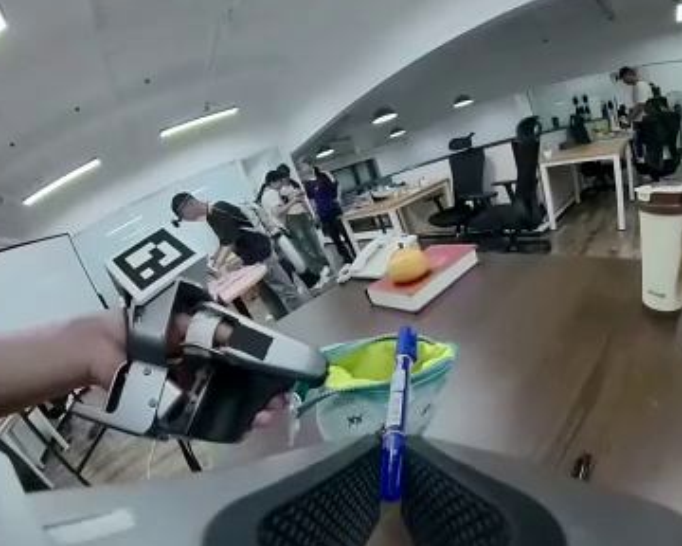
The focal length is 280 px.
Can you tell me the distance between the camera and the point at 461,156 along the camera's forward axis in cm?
265.6

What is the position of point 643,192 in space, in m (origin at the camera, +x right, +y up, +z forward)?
(0.382, 0.119, 0.240)

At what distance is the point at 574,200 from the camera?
9.544 feet

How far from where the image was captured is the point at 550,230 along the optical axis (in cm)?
249.5

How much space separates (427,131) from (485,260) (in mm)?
5448

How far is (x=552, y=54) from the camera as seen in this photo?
11.228 ft

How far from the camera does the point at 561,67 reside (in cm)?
348.1

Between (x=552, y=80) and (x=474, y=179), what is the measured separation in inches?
142.05

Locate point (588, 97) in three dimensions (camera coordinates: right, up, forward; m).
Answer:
(4.064, 3.222, 3.414)

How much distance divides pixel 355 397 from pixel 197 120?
17.161 ft

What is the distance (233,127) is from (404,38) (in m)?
3.58

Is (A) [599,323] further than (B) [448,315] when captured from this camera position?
No

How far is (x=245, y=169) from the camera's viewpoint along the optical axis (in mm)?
5371

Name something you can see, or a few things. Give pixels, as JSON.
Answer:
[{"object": "blue pen", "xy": [394, 408]}]

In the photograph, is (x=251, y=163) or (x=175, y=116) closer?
(x=175, y=116)

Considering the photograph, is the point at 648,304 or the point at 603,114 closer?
the point at 648,304

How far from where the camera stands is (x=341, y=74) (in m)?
3.66

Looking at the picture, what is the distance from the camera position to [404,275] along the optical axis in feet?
2.13
